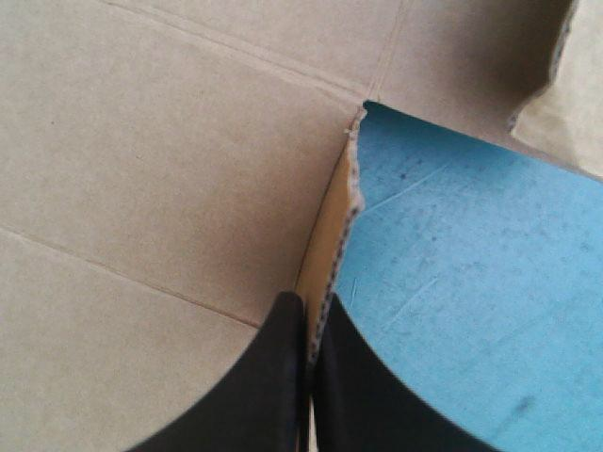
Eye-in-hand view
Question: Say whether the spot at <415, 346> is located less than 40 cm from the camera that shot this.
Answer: Yes.

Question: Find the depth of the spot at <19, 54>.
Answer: 20.0 cm.

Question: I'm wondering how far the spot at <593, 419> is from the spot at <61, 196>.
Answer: 26.1 cm.

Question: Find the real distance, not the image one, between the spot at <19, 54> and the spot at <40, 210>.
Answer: 6.7 cm.

